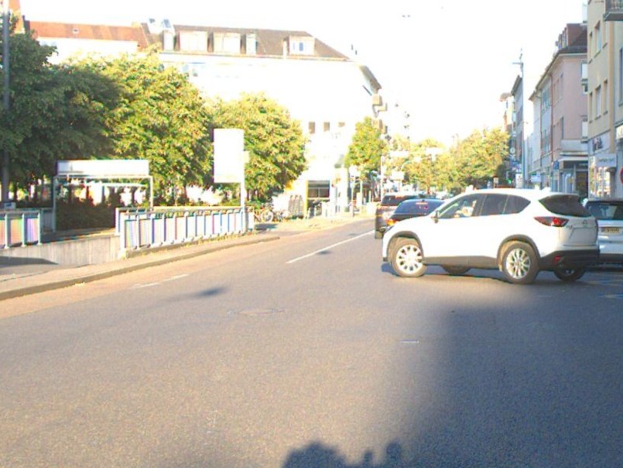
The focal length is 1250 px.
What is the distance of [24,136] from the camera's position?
50.2m

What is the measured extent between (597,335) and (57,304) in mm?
9385

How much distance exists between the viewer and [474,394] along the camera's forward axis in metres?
9.53

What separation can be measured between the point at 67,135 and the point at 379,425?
152ft

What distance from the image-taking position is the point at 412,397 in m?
9.37

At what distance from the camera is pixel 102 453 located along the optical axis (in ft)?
24.9

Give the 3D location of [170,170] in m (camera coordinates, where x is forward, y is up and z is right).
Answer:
(61.66, 2.95, -6.68)

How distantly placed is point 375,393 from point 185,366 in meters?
2.36

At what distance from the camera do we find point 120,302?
1944 cm

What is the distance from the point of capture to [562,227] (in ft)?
72.1

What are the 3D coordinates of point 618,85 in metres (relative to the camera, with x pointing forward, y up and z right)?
(54.39, 6.30, 13.64)

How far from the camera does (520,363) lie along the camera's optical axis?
11095mm

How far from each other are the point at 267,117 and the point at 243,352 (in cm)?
6256

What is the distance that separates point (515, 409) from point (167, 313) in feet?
29.3

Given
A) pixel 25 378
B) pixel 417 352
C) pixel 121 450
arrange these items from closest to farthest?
pixel 121 450, pixel 25 378, pixel 417 352

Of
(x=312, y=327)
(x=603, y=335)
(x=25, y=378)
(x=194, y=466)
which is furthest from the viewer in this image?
(x=312, y=327)

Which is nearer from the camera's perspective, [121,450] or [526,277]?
[121,450]

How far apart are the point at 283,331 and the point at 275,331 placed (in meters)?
0.13

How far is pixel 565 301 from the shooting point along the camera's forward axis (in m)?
18.2

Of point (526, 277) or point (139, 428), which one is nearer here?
point (139, 428)

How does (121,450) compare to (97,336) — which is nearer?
(121,450)

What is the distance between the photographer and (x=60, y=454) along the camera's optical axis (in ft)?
24.8

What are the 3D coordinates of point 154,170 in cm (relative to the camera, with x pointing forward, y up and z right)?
(6108, 292, -739)
